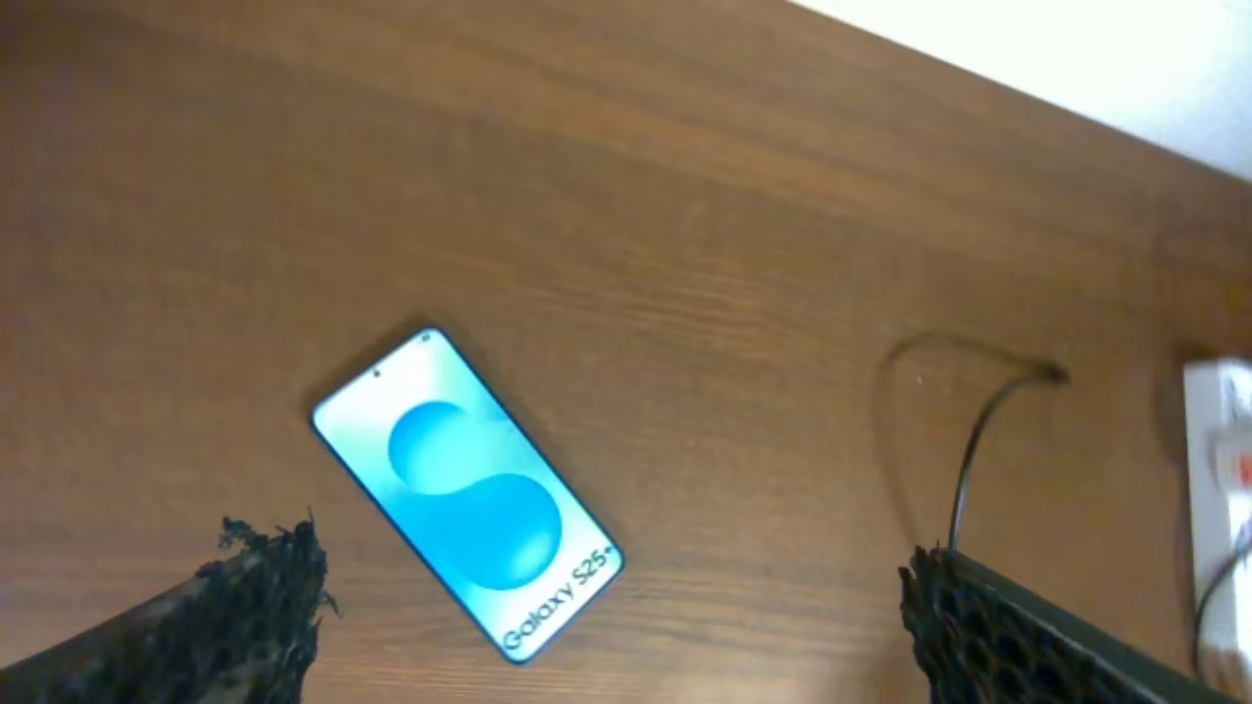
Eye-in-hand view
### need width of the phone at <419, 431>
Roughly 7.4 cm

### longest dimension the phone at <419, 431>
Roughly 15.7 cm

